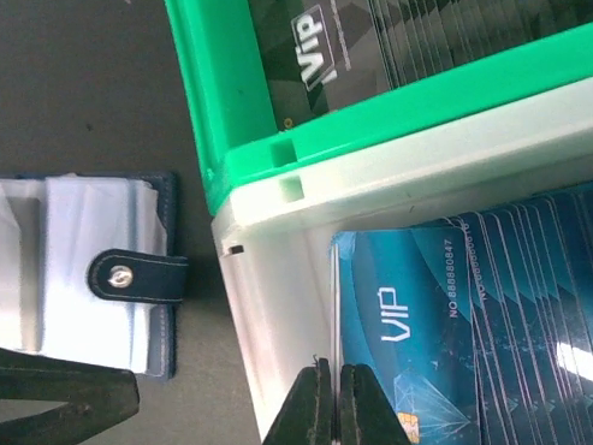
Input: Camera distance of the spot at pixel (x=58, y=119)? [inches]
Output: roughly 10.3 inches
Input: the spot at pixel (x=197, y=81) or the spot at pixel (x=173, y=241) nearer to camera
Output: the spot at pixel (x=197, y=81)
Input: Estimate depth: the spot at pixel (x=363, y=306). [inches]
Output: roughly 7.2 inches
